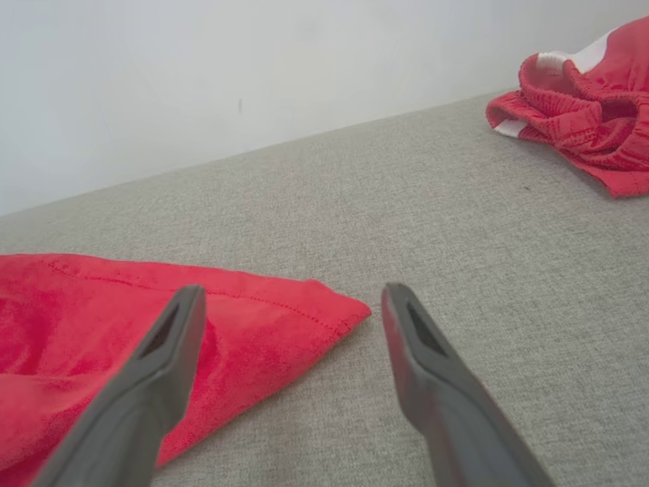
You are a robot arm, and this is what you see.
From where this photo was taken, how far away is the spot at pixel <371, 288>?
About 204 millimeters
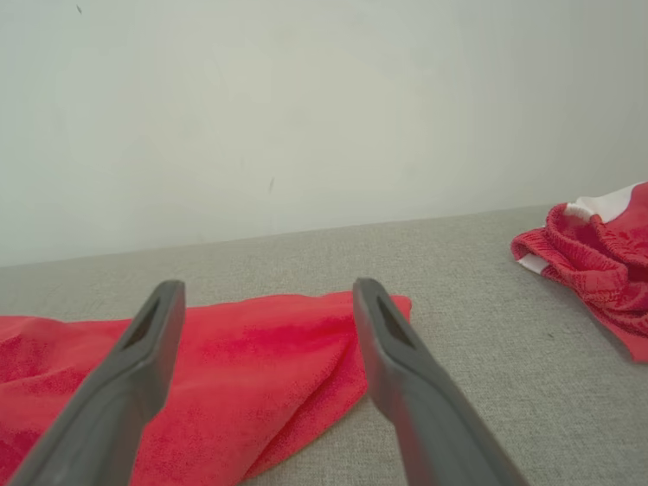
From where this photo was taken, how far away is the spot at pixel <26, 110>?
About 496 millimeters
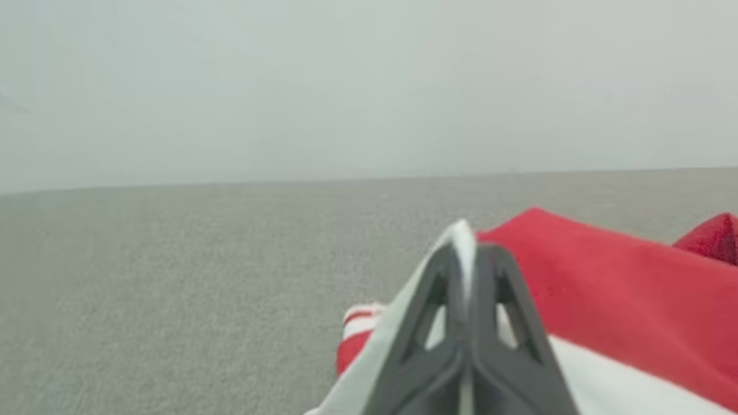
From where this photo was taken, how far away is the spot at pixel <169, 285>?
About 330 millimeters
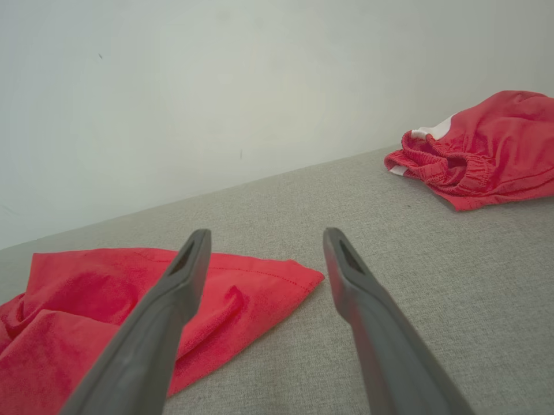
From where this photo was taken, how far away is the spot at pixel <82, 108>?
About 520 millimeters
